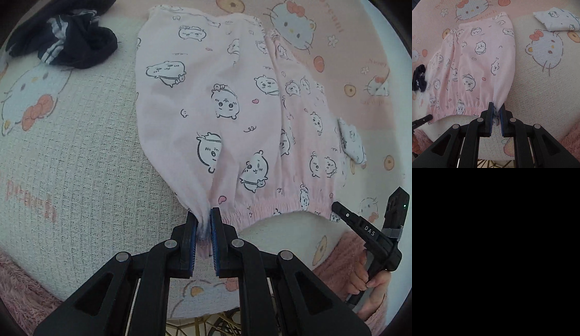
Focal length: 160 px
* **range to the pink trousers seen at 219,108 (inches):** 5.0
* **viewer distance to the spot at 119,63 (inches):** 4.6
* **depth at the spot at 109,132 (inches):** 4.1
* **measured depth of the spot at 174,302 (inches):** 3.9
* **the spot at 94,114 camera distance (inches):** 4.0
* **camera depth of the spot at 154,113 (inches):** 4.0
